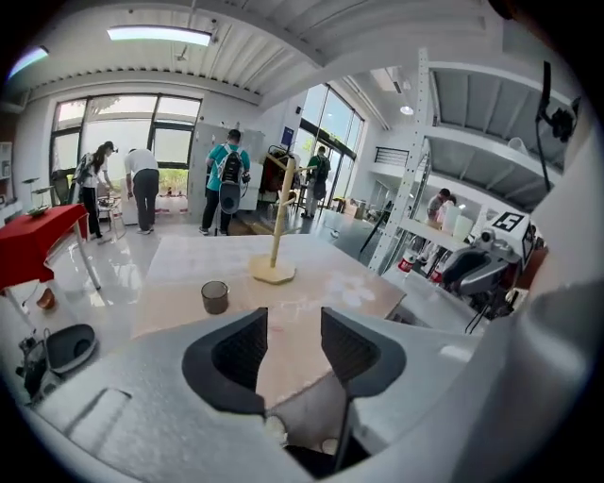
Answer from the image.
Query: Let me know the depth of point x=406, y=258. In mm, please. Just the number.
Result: 779
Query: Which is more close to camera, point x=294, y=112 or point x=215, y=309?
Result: point x=215, y=309
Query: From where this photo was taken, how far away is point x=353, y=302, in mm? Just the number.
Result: 389
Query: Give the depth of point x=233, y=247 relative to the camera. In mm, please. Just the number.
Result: 521
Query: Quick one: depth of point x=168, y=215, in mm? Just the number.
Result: 2295
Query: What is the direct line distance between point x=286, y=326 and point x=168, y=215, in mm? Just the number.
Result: 3424
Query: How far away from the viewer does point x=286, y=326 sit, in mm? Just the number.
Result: 274
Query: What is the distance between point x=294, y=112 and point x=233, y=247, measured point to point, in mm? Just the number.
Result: 4289
